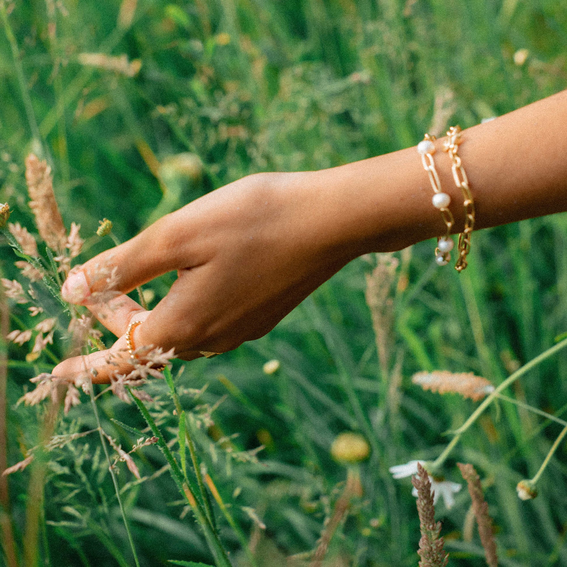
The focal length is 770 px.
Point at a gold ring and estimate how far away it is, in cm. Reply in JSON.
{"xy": [130, 338], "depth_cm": 33.7}
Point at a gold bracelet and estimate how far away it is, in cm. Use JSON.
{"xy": [466, 195], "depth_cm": 32.0}
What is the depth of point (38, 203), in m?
0.263
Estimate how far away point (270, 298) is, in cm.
34.4
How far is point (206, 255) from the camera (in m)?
0.325
